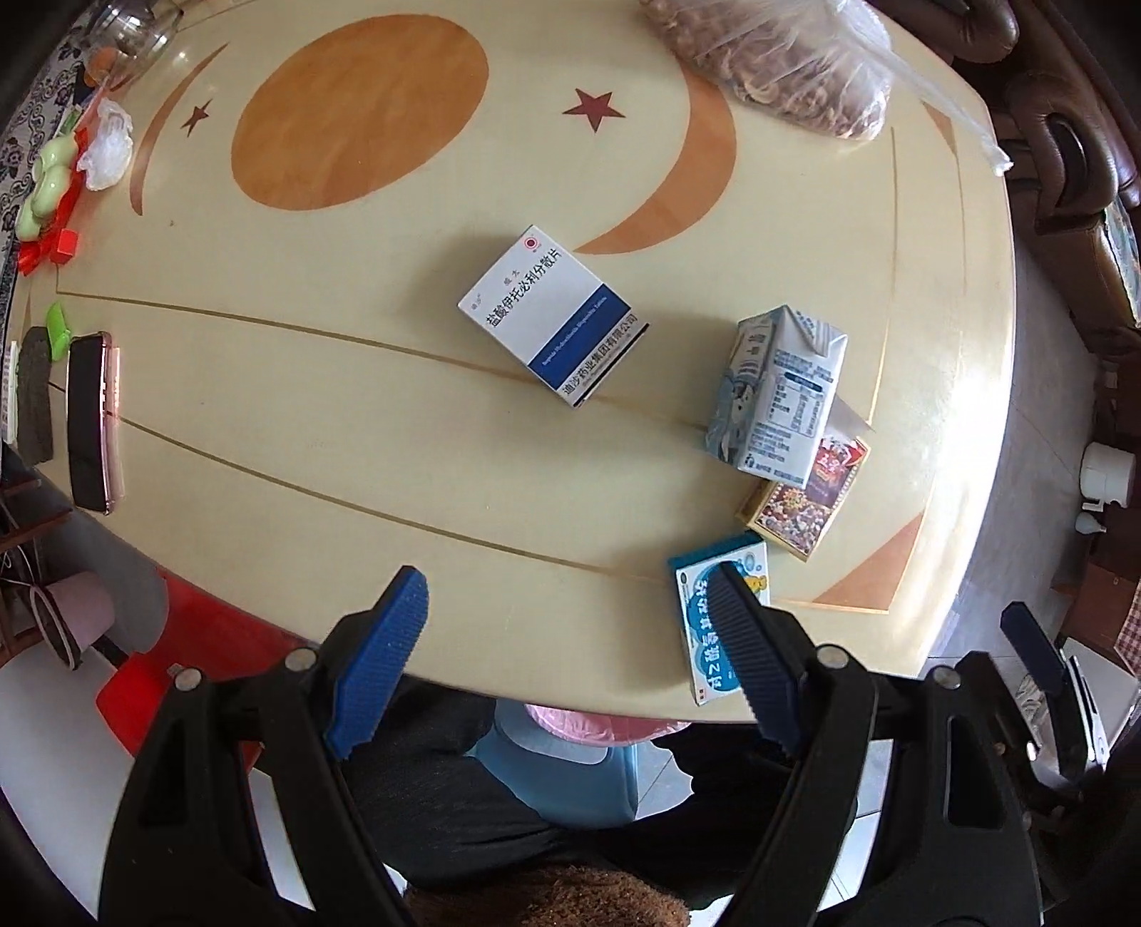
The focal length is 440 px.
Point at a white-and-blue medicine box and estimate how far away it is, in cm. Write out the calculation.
Position in the image: (553, 314)
Opposite edges: (516, 358), (591, 272)
Size in pixels = √((591 - 516)² + (358 - 272)²) = 114 px
True size ≈ 5.9 cm
Depth = focal length × true size / size in pixels = 440 × 5.9 / 114 = 22.8 cm
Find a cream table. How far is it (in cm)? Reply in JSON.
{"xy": [321, 398], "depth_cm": 23.5}
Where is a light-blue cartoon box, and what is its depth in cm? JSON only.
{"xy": [692, 620], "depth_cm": 24.9}
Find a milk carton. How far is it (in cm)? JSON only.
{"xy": [781, 396], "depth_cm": 18.5}
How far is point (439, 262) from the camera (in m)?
0.228
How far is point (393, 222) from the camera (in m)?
0.221
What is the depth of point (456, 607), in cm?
26.1
